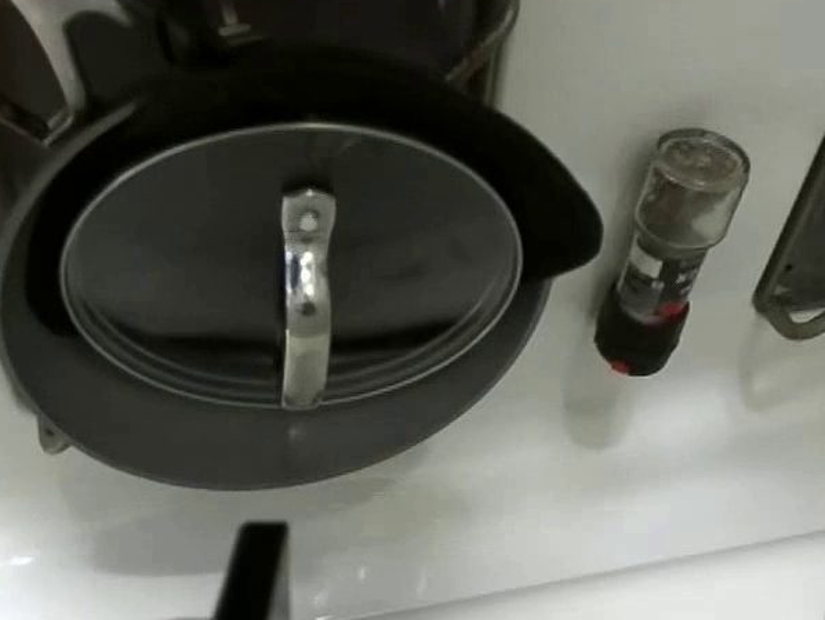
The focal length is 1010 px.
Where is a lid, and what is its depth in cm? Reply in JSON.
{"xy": [290, 260], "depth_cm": 33.8}
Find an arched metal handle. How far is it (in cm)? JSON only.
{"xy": [309, 209], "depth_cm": 32.3}
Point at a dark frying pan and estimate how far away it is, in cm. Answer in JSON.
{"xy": [260, 84], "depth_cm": 28.5}
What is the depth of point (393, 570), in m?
0.611
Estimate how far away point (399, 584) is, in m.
0.610
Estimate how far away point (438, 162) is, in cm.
32.3
